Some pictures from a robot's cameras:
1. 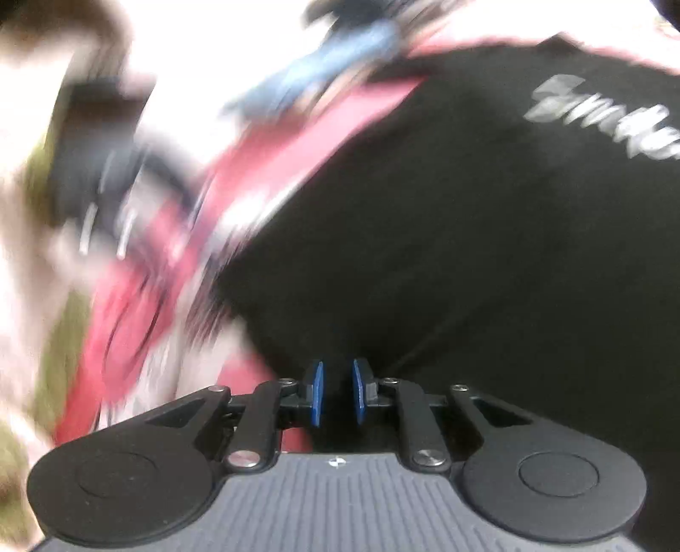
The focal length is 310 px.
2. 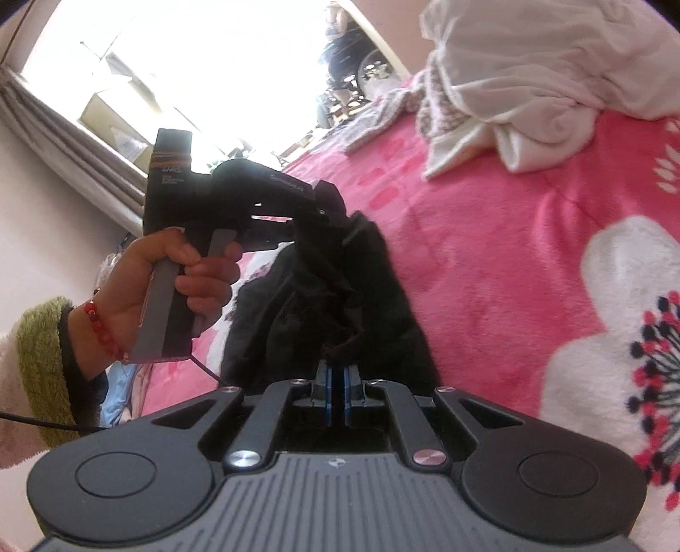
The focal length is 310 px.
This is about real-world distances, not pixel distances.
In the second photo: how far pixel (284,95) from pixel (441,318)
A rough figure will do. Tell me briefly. Close to 2668 millimeters.
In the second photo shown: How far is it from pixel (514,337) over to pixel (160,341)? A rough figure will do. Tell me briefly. ~223 millimeters
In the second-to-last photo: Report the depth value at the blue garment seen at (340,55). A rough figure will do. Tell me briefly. Depth: 386 millimeters.
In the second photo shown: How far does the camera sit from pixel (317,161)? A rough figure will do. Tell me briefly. Somewhere near 645 millimeters.
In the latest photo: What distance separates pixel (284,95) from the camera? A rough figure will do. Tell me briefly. Close to 2257 millimeters.
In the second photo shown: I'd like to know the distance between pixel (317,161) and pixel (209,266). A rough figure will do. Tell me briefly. Roughly 512 millimeters.
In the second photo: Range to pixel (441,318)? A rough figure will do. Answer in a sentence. The camera is 223 millimeters from pixel (441,318).
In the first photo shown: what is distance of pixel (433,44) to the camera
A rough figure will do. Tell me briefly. Looks like 423 millimeters.
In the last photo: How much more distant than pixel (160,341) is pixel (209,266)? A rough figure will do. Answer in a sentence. Pixel (209,266) sits 29 millimeters further back.
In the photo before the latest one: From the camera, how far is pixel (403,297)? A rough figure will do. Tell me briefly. Estimated at 173 millimeters.
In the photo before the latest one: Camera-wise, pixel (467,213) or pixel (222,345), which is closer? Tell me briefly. Pixel (467,213).
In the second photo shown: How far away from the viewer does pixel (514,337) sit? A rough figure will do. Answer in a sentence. I'd say 175 millimeters.
